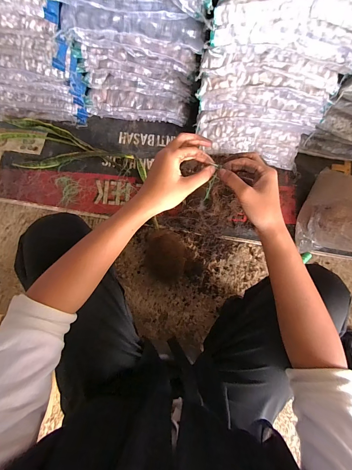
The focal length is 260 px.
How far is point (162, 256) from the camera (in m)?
0.726
